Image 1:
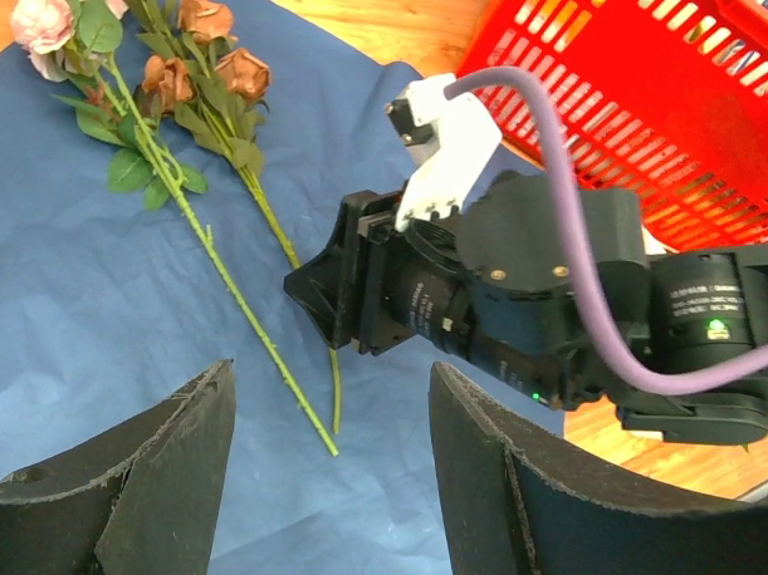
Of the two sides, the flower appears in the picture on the left.
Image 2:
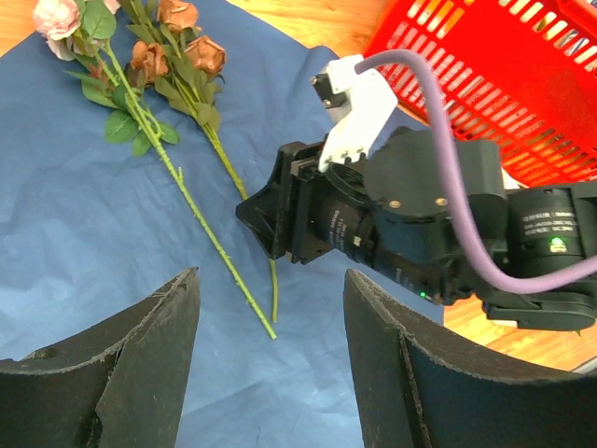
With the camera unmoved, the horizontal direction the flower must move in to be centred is right.
